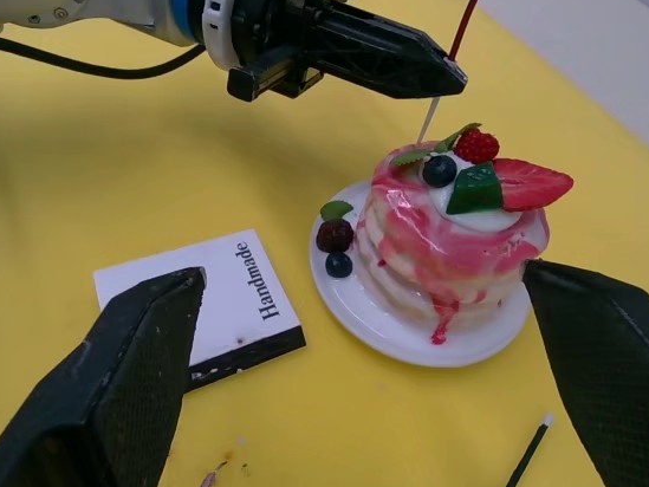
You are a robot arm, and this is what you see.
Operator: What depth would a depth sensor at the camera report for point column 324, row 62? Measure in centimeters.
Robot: 21.9 cm
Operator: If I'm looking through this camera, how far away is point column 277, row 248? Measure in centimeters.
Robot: 26.1 cm
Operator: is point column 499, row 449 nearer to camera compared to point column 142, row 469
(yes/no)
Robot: no
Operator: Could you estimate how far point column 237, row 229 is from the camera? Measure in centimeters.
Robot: 26.5 cm
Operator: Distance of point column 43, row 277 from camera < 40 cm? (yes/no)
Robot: yes
